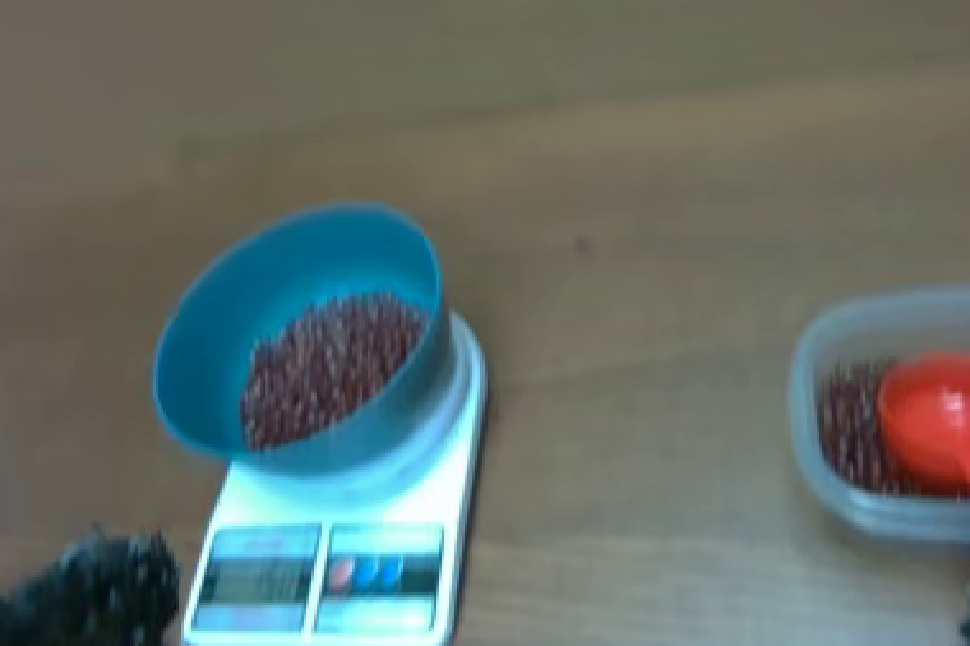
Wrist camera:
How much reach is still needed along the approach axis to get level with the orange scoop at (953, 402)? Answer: The orange scoop at (953, 402) is 0.266 m ahead.
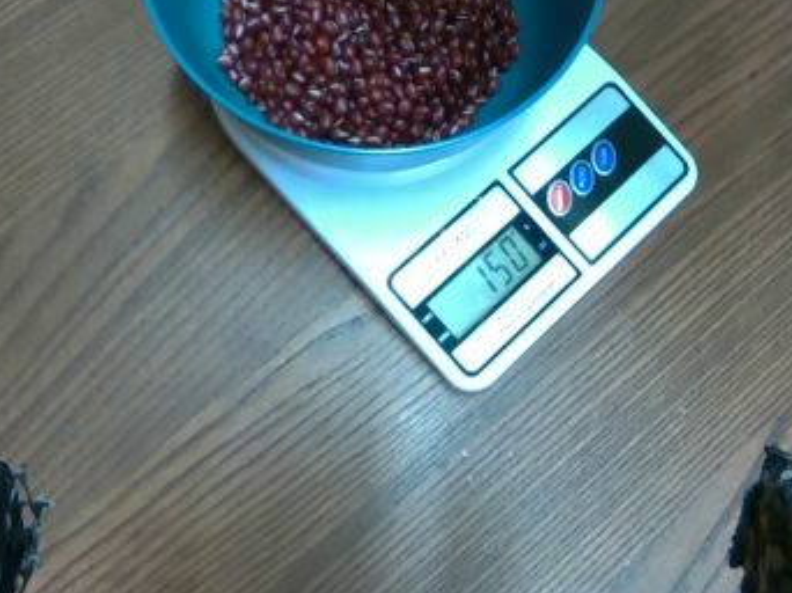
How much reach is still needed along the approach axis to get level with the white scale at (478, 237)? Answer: The white scale at (478, 237) is 0.222 m ahead.
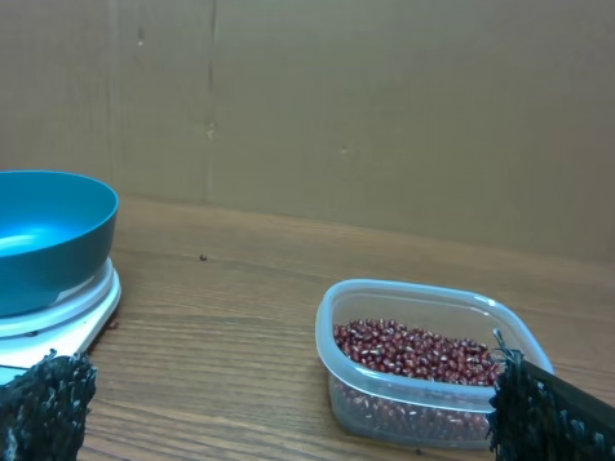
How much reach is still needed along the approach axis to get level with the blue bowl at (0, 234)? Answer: The blue bowl at (0, 234) is 0.280 m ahead.
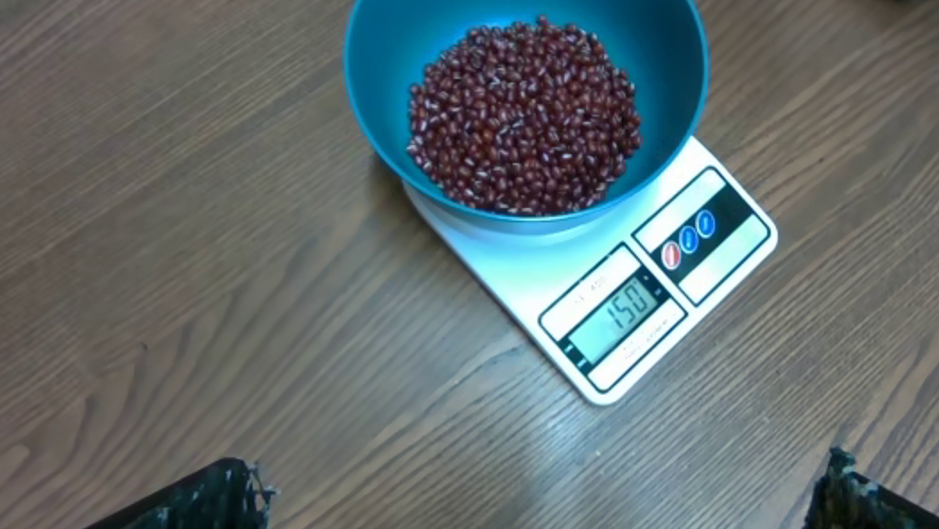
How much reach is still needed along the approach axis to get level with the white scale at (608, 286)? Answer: The white scale at (608, 286) is 0.222 m ahead.
